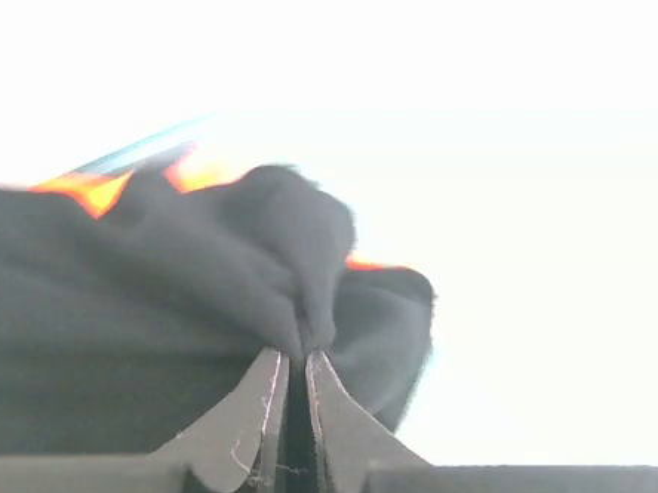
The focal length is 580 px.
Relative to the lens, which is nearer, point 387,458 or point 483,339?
point 387,458

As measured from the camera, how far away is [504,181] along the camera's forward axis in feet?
1.562

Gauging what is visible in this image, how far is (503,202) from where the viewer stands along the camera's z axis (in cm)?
47.0

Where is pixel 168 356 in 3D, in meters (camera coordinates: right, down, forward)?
(-0.045, 0.030, 0.158)

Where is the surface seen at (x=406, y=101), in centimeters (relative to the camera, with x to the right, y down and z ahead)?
(6.4, -11.9, 49.2)

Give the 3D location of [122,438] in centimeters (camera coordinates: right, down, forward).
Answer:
(-5.8, 5.4, 15.7)

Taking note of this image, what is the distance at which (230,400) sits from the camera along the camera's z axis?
103 millimetres

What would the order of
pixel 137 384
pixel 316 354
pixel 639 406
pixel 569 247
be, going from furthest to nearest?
pixel 569 247, pixel 639 406, pixel 137 384, pixel 316 354

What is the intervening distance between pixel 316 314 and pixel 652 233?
1.358 ft

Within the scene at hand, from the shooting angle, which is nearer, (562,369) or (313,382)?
(313,382)

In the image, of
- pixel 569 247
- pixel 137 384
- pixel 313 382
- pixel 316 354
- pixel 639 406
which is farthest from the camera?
pixel 569 247

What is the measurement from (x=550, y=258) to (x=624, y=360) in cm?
9.3

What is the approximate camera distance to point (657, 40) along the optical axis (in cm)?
53.4

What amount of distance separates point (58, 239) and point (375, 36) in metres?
0.319

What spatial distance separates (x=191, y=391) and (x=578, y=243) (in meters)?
0.389

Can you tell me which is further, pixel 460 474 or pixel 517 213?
pixel 517 213

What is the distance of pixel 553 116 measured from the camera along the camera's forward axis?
500 mm

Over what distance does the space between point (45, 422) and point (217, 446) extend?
0.103 m

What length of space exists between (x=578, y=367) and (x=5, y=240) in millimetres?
395

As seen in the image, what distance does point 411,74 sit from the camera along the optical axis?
49.2cm

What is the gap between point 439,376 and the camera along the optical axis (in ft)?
1.379

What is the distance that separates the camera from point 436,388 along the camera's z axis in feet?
1.368

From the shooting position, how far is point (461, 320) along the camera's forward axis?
43.6 cm
